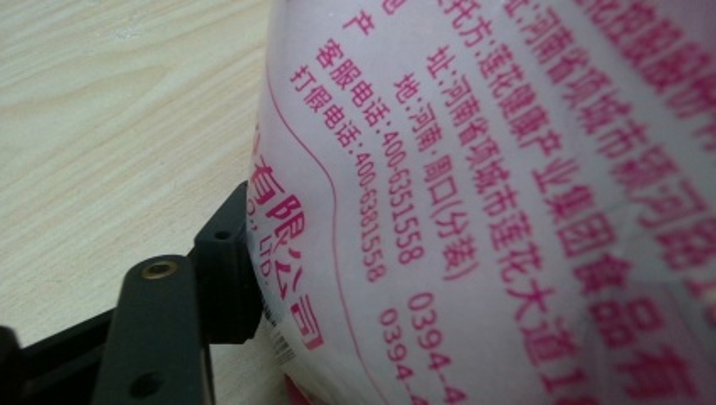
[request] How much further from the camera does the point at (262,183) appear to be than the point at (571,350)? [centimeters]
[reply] 3.9
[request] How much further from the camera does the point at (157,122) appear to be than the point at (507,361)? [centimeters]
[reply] 8.3
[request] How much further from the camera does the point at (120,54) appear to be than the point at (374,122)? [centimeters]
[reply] 7.8
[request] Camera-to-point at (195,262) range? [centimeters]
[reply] 8.0
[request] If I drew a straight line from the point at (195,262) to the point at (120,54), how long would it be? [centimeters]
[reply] 11.1
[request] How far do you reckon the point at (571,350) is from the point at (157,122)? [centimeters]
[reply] 13.5
